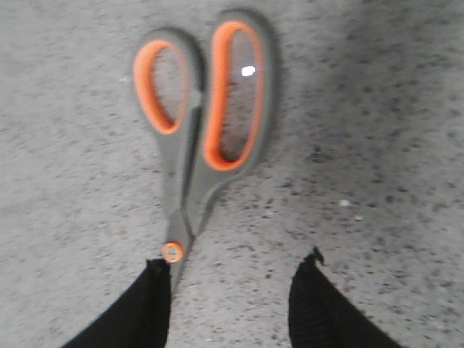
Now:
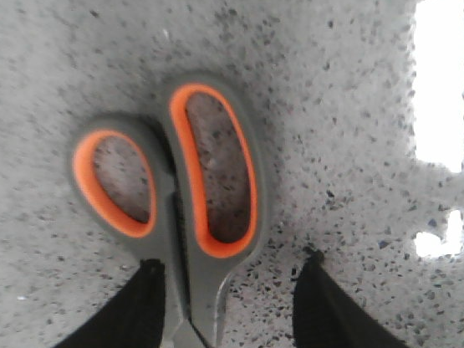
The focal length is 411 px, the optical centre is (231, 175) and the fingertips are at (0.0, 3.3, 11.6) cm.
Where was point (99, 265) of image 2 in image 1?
[136, 148]
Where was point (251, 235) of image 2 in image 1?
[242, 159]
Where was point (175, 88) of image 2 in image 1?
[224, 20]
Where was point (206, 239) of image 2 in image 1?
[210, 151]
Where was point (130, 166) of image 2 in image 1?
[176, 76]
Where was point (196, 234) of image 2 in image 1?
[205, 145]
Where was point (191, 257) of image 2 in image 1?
[198, 162]
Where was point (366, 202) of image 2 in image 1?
[343, 164]
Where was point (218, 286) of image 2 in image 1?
[208, 190]
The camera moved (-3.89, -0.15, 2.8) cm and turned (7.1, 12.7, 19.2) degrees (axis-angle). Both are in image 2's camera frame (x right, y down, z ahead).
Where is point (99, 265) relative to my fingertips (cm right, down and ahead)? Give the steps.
Match in image 1: (136, 148)
Lens distortion: small
With the camera's turn undone = (136, 148) rotated by (-7.1, -12.7, -19.2) degrees = (39, 250)
Shift in x = 39 - 99 = -60 px
Pixels from centre = 39 - 231 = -192 px
Depth = (focal length * move right - pixels from centre * move ahead) / shift = (411 * (-3.89) - (-192) * 2.8) / (-60) = (-1598.79 - (-537.6)) / (-60) = -1061.19 / (-60) = 17.7 cm
Right of the camera = (x - centre x) * depth / focal length = (99 - 231) * 17.7 / 411 = -5.7 cm
Down from the camera = (y - centre y) * depth / focal length = (265 - 175) * 17.7 / 411 = 3.9 cm
From the fingertips = (right, down, depth) - fingertips = (-5.7, 3.9, 17.7) - (0.0, 3.3, 11.6) = (-5.7, 0.6, 6.1) cm
Between the fingers? no
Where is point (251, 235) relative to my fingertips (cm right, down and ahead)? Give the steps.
Match in image 1: (242, 159)
Lens distortion: small
With the camera's turn undone = (242, 159) rotated by (-7.1, -12.7, -19.2) degrees = (154, 222)
Shift in x = 154 - 251 = -97 px
Pixels from centre = 154 - 231 = -77 px
Depth = (focal length * move right - pixels from centre * move ahead) / shift = (411 * (-3.89) - (-77) * 2.8) / (-97) = (-1598.79 - (-215.6)) / (-97) = -1383.19 / (-97) = 14.3 cm
Right of the camera = (x - centre x) * depth / focal length = (251 - 231) * 14.3 / 411 = 0.7 cm
Down from the camera = (y - centre y) * depth / focal length = (235 - 175) * 14.3 / 411 = 2.1 cm
From the fingertips = (right, down, depth) - fingertips = (0.7, 2.1, 14.3) - (0.0, 3.3, 11.6) = (0.7, -1.2, 2.7) cm
Between the fingers? no
